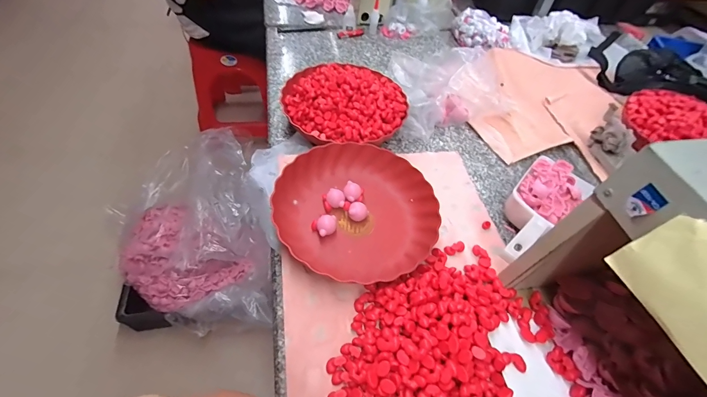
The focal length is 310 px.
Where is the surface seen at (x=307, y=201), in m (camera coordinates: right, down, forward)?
(-0.076, 0.005, 0.510)

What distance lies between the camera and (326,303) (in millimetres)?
410

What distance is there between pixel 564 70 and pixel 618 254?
0.81 meters

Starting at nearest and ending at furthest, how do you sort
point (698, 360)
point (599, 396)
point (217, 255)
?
point (698, 360)
point (599, 396)
point (217, 255)

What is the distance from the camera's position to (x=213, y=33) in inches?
44.08

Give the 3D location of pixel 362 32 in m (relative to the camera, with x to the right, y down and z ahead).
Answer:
(0.025, -0.457, 0.864)

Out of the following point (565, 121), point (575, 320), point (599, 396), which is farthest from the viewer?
point (565, 121)

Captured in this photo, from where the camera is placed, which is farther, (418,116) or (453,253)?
(418,116)

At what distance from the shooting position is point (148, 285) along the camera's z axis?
0.94 m

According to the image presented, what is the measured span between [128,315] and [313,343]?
864 millimetres

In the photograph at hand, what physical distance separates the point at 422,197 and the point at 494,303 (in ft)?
0.60

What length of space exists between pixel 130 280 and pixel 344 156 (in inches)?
33.55

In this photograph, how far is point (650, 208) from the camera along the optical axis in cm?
24.5

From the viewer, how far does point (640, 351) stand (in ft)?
1.20

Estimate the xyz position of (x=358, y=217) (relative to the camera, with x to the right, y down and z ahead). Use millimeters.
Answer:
(8, 29, 476)

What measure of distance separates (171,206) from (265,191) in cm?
76.2

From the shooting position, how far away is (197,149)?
3.665ft

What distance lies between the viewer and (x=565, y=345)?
1.283ft

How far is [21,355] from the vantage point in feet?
3.56

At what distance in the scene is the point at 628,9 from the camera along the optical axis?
3.518 ft

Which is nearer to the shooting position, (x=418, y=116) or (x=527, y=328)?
(x=527, y=328)

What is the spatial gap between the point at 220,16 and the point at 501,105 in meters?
0.97

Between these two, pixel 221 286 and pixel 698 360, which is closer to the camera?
pixel 698 360
